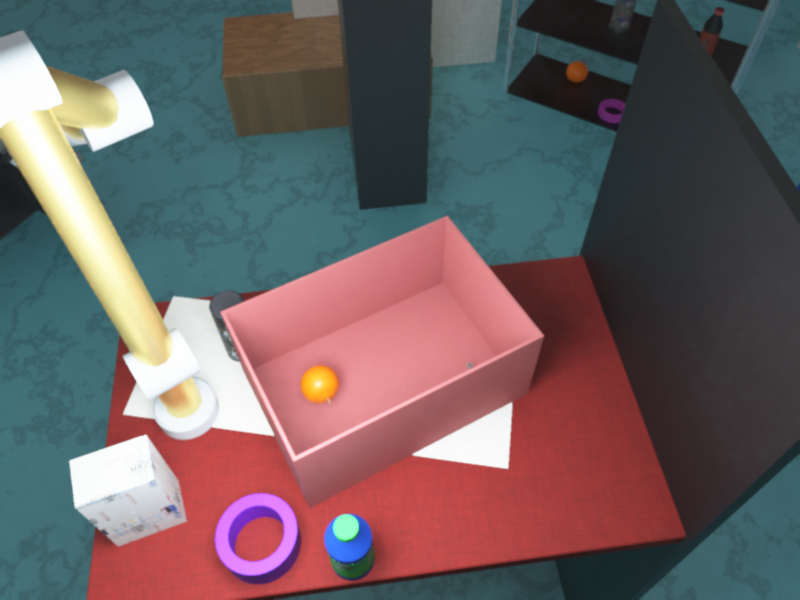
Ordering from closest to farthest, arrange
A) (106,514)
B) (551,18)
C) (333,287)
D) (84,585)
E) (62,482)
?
(106,514)
(333,287)
(84,585)
(62,482)
(551,18)

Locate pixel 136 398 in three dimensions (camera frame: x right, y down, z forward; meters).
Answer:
(-0.420, 0.157, 1.116)

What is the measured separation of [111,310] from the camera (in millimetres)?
864

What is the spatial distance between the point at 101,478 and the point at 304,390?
12.26 inches

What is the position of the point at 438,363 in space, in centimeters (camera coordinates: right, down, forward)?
(6.3, 10.4, 114.4)

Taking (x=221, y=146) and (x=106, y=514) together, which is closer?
(x=106, y=514)

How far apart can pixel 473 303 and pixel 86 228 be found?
0.60 m

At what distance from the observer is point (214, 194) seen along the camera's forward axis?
2493 millimetres

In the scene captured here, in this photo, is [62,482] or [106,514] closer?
[106,514]

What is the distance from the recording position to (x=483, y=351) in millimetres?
1157

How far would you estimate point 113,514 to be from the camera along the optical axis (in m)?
0.90

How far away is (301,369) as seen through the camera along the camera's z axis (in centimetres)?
114.0

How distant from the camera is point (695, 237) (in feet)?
2.82

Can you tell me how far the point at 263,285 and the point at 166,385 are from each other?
1309mm

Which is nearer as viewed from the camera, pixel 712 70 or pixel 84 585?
pixel 712 70

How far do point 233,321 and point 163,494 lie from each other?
0.26 m

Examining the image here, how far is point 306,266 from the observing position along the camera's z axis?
2.29 metres

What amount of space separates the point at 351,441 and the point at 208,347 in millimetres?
379

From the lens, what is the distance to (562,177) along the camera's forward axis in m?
2.52

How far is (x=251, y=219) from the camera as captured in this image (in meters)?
2.42

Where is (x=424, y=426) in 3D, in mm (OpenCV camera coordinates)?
(35, 180, 998)

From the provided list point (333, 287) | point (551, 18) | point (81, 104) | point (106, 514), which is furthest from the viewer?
point (551, 18)

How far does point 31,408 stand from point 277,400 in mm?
1248
